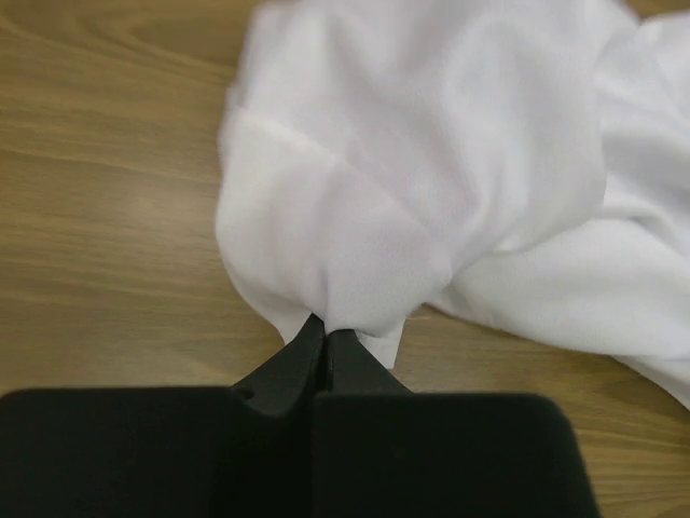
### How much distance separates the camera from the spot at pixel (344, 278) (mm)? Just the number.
138

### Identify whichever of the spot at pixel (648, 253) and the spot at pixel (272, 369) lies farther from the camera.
spot at pixel (648, 253)

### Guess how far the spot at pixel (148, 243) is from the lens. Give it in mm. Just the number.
208

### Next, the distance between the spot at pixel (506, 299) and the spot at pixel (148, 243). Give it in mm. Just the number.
175

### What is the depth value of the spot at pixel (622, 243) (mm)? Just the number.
199

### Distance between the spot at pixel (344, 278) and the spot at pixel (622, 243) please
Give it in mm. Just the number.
146

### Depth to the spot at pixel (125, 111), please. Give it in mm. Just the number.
208

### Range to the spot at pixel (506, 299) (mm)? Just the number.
198

